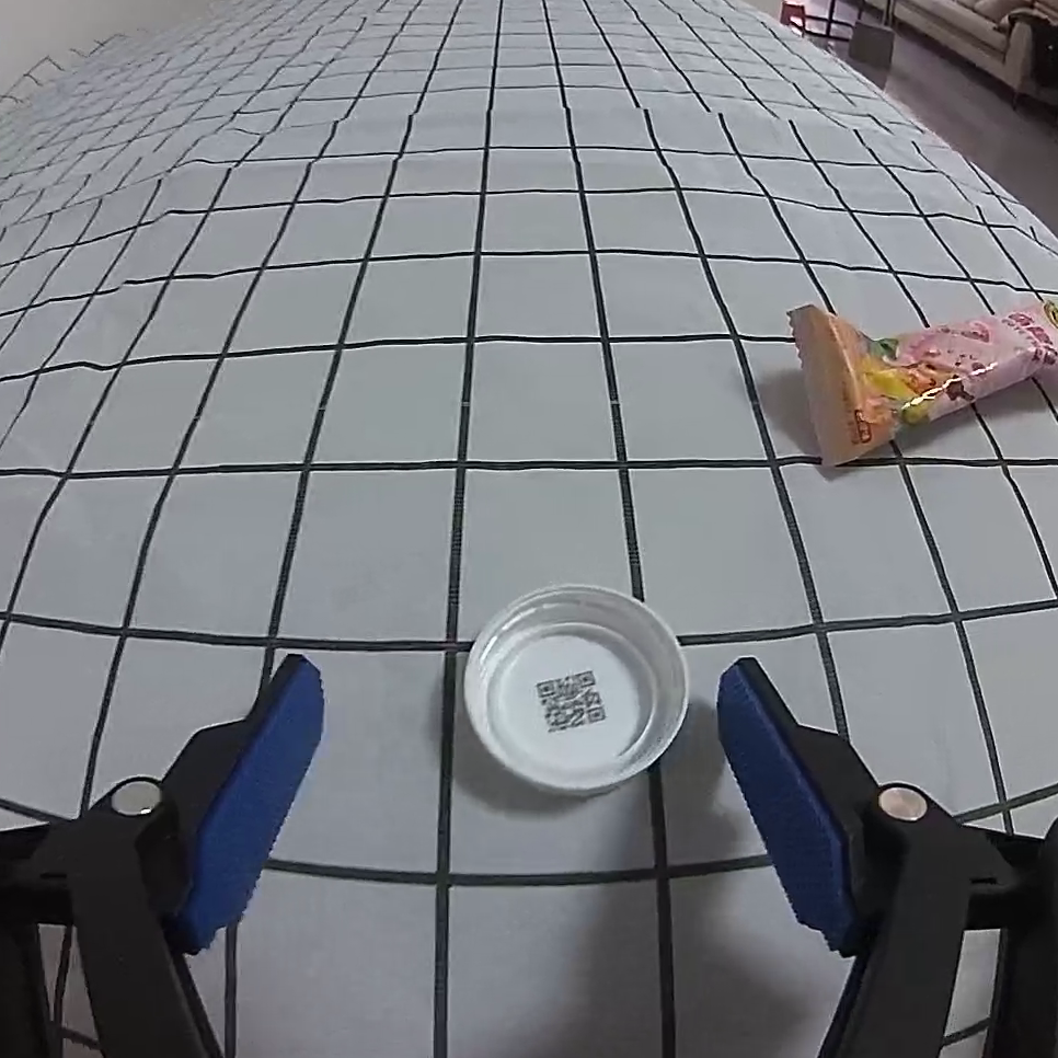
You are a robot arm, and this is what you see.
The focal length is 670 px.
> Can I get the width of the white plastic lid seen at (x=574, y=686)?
42 mm
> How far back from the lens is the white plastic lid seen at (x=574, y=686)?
126 mm
